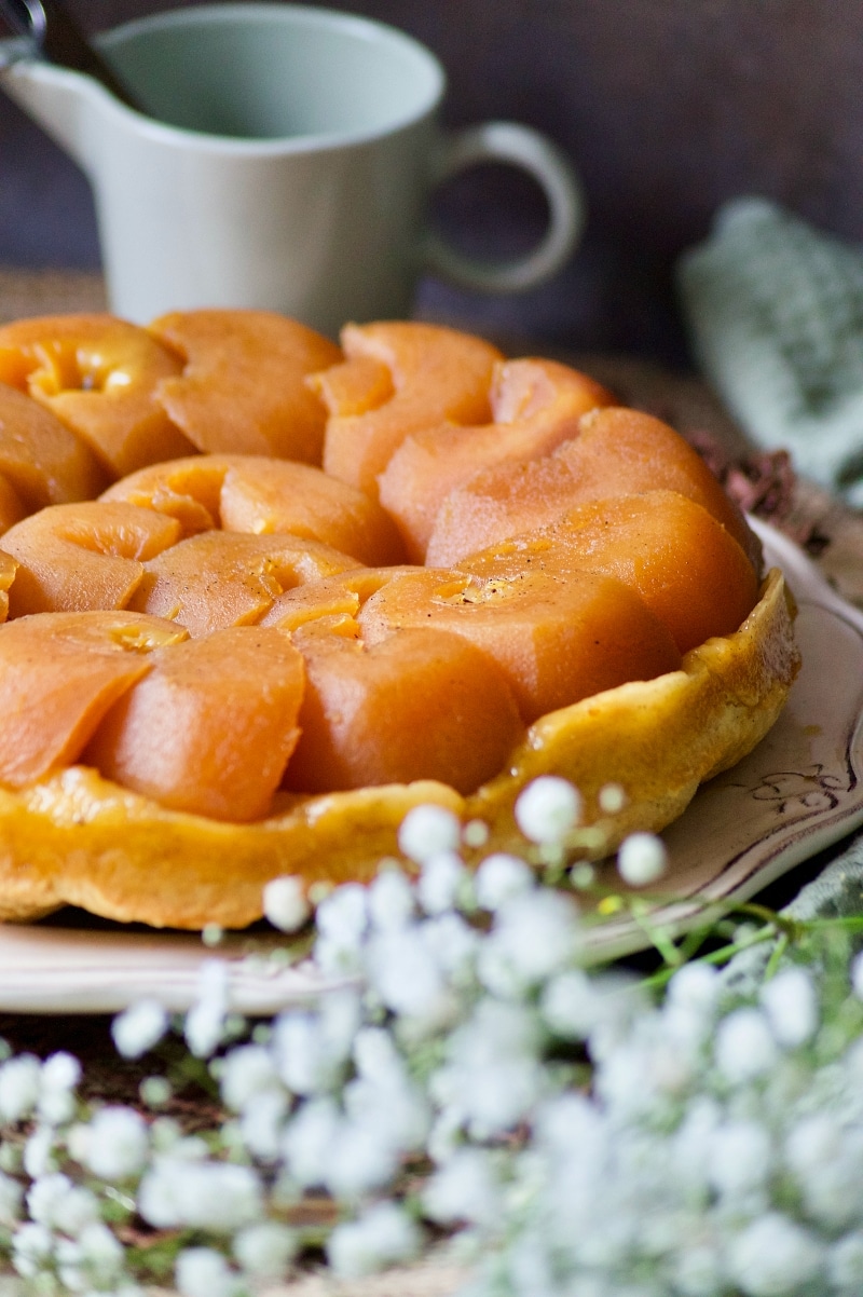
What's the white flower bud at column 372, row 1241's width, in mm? approximately 8 mm
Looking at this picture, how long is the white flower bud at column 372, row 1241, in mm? approximately 14 mm
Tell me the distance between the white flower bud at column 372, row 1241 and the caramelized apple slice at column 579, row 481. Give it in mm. approximately 202 mm
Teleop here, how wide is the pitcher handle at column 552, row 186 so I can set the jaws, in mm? approximately 47 mm
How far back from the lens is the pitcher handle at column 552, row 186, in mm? approximately 710 mm
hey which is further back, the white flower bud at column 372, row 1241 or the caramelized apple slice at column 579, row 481 the caramelized apple slice
